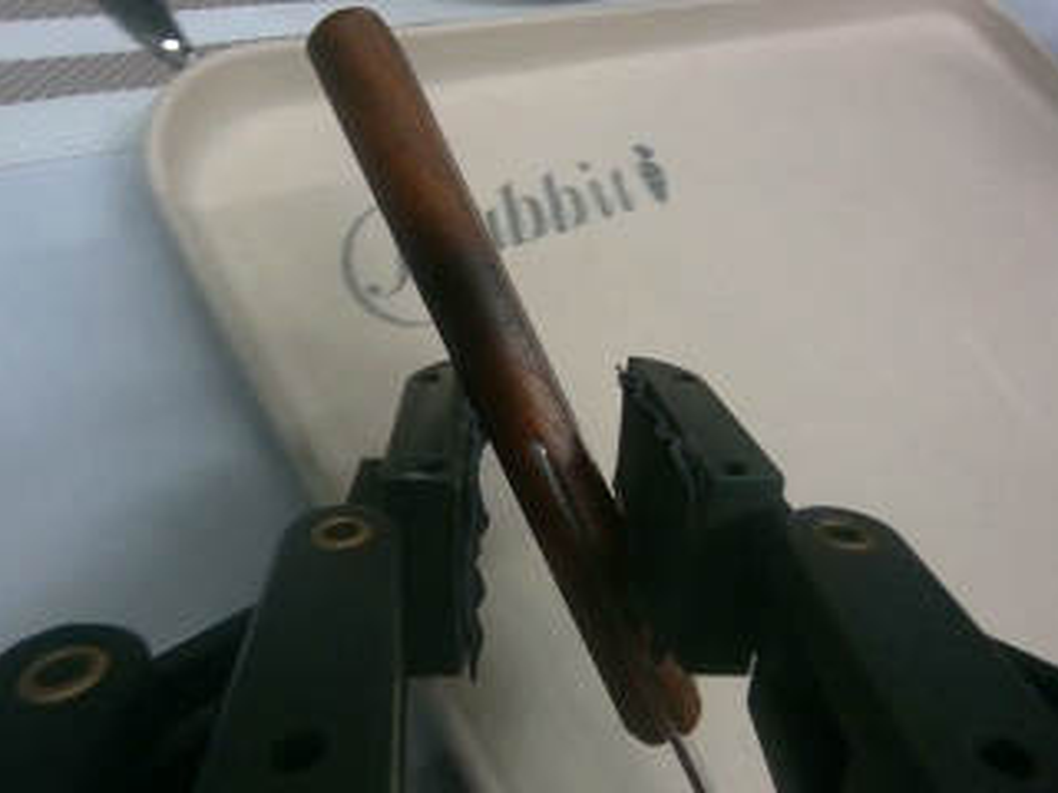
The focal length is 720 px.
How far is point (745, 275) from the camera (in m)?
0.190
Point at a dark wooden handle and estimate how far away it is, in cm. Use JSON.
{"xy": [444, 249], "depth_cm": 8.5}
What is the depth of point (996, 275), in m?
0.239
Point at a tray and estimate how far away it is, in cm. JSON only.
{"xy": [854, 249], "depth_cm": 21.5}
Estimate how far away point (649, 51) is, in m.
0.219
